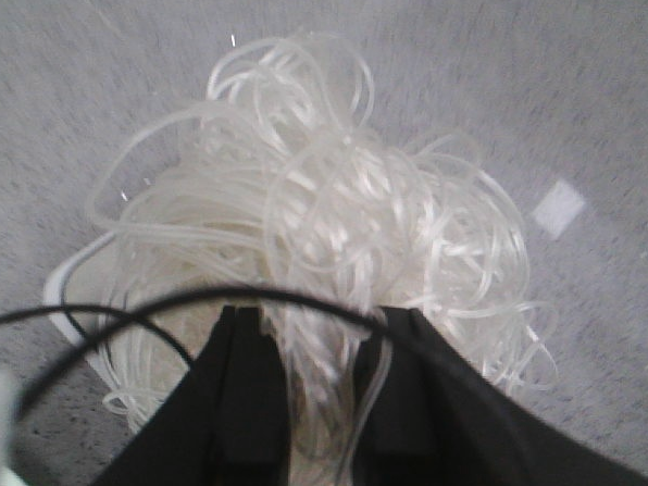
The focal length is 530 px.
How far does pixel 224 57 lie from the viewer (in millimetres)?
355

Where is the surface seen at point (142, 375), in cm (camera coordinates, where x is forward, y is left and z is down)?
(20.2, 6.8, 4.9)

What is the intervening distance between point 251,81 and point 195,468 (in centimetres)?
11.9

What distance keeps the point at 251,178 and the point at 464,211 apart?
64 millimetres

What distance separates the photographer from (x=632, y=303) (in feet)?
1.206

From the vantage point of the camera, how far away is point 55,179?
0.300m

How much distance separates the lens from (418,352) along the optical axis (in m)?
0.095

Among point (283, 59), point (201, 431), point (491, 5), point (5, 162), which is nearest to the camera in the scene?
point (201, 431)

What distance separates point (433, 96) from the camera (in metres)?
0.389

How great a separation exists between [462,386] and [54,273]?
0.833ft

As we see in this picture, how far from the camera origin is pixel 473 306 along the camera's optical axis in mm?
168

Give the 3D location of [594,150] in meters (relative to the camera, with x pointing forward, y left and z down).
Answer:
(0.409, -0.206, -0.071)

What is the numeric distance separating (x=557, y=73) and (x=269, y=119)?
365 millimetres

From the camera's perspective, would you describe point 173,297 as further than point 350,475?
Yes

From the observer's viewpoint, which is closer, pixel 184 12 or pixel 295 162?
pixel 295 162

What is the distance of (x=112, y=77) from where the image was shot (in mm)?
331

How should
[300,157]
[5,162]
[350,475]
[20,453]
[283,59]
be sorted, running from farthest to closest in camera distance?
[5,162] > [20,453] > [283,59] > [300,157] > [350,475]

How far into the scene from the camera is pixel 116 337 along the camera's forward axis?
203 mm

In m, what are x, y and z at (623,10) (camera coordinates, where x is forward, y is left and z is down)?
(0.479, -0.270, -0.210)

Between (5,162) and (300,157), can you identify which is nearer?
(300,157)

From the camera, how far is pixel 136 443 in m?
0.072

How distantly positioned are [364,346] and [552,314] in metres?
0.286
